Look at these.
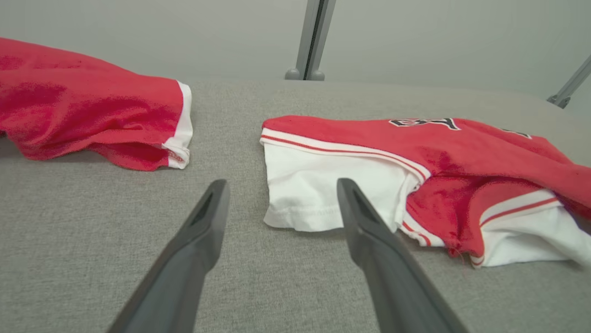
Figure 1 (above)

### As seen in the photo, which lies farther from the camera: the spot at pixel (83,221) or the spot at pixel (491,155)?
the spot at pixel (491,155)

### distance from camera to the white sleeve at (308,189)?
approximately 209 mm

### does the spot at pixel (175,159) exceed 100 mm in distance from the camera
yes

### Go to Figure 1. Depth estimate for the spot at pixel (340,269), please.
approximately 199 mm

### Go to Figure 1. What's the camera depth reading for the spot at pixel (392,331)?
approximately 62 mm

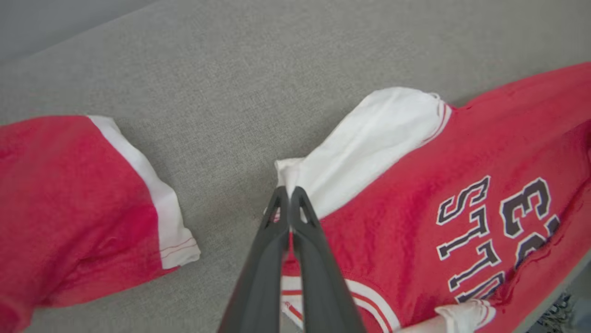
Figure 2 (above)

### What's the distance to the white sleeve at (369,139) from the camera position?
approximately 144 mm

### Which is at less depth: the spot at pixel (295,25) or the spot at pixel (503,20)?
the spot at pixel (295,25)

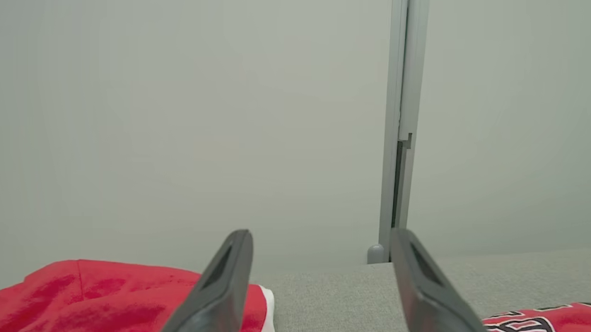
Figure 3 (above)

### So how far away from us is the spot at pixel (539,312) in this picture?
approximately 267 mm

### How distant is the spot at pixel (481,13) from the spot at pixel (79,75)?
approximately 771 mm

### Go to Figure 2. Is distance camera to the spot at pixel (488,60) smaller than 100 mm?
no

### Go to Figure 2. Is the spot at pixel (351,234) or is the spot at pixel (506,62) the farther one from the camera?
the spot at pixel (506,62)

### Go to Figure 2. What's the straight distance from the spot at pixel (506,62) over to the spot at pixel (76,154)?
approximately 397 mm

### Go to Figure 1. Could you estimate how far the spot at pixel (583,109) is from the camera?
approximately 962 mm

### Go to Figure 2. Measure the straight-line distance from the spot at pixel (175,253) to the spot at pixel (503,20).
approximately 411 mm

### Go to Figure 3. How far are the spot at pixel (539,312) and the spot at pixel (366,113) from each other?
approximately 523 mm

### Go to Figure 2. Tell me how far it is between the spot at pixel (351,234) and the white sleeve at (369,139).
approximately 82 mm

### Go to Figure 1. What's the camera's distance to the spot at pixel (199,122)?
approximately 293 mm

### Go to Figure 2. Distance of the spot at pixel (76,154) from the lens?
approximately 136 mm

